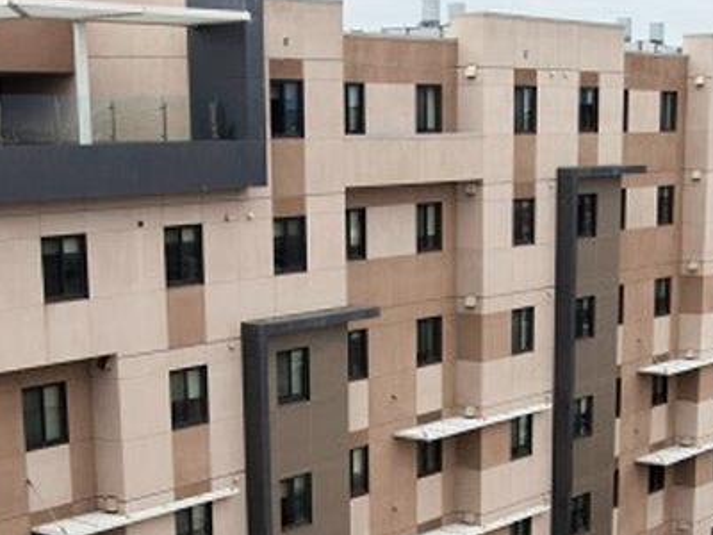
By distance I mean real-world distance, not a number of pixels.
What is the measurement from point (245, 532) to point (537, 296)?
13.0 meters

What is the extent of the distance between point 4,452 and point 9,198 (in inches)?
222

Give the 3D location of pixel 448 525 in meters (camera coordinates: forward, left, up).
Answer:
(37.62, -2.74, -7.82)

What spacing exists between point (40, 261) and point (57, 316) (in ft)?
4.17

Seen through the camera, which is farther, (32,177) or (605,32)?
(605,32)

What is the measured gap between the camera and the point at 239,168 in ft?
94.3

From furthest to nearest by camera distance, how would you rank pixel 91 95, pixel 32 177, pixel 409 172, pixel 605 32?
pixel 605 32, pixel 409 172, pixel 91 95, pixel 32 177

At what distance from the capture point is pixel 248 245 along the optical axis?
29.9m

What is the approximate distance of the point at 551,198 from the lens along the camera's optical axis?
128 ft

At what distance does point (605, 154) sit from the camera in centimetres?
4129

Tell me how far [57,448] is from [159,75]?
978 cm

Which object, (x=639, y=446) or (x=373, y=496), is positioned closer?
(x=373, y=496)

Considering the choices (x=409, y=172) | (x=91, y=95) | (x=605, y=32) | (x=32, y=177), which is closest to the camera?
(x=32, y=177)

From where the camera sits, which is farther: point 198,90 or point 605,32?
point 605,32

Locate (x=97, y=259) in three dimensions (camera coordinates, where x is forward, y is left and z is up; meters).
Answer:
(26.43, 5.68, 0.18)

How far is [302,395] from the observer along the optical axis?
1232 inches

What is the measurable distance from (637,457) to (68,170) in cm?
2743

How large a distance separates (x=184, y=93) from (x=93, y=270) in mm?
6357

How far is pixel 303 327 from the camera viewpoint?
30.8 meters

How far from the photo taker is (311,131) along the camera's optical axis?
103 ft

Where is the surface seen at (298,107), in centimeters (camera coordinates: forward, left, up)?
(3110, 148, 403)

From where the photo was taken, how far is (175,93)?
3065 centimetres

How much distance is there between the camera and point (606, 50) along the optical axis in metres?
40.6
